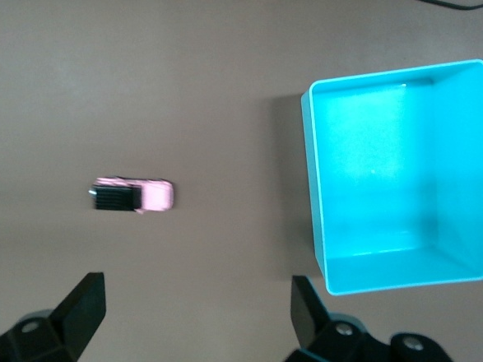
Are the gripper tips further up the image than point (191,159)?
no
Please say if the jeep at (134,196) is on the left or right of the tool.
left
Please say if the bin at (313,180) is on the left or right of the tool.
right
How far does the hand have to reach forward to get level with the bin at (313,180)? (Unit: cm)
34.9
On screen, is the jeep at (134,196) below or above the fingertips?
above
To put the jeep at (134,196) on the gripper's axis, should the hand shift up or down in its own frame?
down
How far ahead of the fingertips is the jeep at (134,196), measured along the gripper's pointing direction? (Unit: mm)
390
